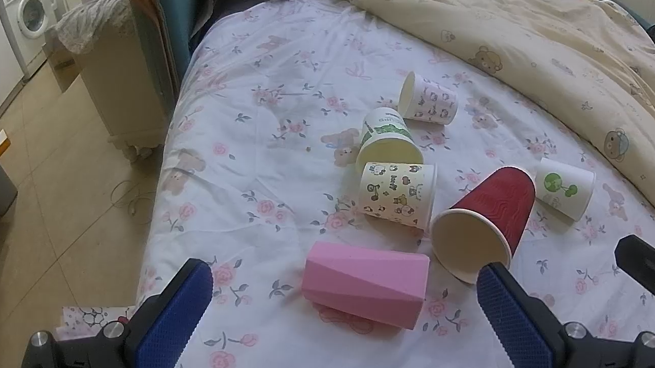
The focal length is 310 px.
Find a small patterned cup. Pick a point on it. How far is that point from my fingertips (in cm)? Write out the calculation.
Where the fingertips would meet: pixel (343, 255), depth: about 13.1 cm
Small patterned cup: pixel (428, 98), depth: about 40.2 cm
Forward = object depth - fingertip depth = 40.2 - 13.1 = 27.1 cm
Right of the fingertips: about 11.5 cm
Down from the fingertips: about -13.6 cm
Distance = sqrt(forward^2 + right^2 + down^2) = sqrt(27.1^2 + 11.5^2 + (-13.6)^2) = 32.4 cm
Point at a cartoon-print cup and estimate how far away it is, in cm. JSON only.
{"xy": [398, 194], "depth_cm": 28.7}
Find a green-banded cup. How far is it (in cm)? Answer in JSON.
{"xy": [386, 145], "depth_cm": 31.5}
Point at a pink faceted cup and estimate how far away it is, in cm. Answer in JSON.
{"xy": [365, 290], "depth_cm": 22.6}
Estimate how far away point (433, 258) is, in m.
0.304
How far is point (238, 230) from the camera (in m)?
0.296
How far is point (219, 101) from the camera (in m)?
0.407
